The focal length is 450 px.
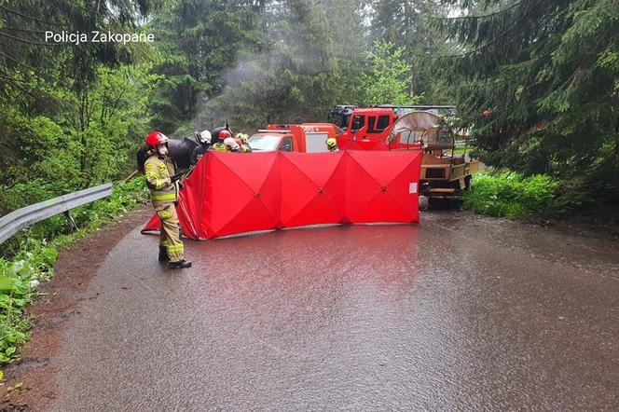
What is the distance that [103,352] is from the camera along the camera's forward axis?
3.78 meters

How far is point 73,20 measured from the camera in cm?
794

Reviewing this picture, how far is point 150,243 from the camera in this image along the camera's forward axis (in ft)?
25.2

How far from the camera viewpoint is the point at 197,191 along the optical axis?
8.16 meters

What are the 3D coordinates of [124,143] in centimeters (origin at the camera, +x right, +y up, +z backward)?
(-572, 194, -1395)

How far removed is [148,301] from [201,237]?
10.1 feet

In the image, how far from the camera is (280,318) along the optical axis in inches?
176

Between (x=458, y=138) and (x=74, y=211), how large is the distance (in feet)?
30.9

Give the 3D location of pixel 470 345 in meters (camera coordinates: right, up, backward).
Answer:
(1.37, -1.19, -3.85)

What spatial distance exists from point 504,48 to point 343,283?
6.82m

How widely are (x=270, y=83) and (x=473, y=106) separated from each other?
58.5 feet

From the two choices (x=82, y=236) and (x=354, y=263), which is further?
(x=82, y=236)

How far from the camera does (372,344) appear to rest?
390 centimetres

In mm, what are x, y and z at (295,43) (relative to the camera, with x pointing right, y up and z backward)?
(-851, 9579, -26594)

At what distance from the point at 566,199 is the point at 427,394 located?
7724 mm

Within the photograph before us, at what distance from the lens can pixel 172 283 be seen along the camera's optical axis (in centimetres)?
556

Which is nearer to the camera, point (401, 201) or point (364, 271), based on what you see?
point (364, 271)

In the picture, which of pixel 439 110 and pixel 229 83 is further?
pixel 229 83

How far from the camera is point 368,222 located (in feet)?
30.8

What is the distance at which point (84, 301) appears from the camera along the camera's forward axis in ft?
16.3

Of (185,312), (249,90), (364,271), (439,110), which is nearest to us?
(185,312)

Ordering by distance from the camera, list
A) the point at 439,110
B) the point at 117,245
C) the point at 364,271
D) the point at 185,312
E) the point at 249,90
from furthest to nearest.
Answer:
the point at 249,90 → the point at 439,110 → the point at 117,245 → the point at 364,271 → the point at 185,312

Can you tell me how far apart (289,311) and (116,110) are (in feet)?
33.5
